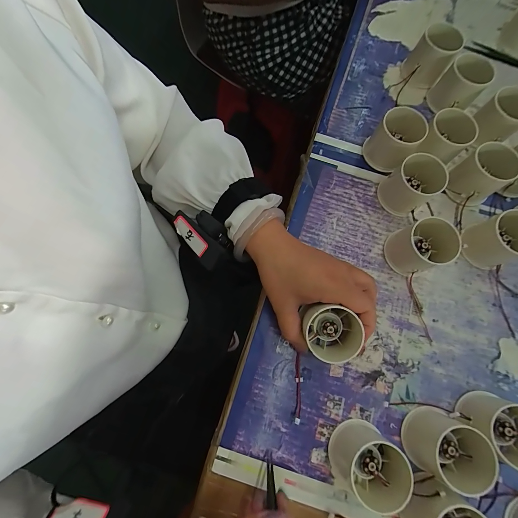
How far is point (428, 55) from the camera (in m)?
0.339
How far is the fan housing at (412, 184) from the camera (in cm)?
31.4
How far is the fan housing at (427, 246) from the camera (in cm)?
29.6
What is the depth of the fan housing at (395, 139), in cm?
32.6
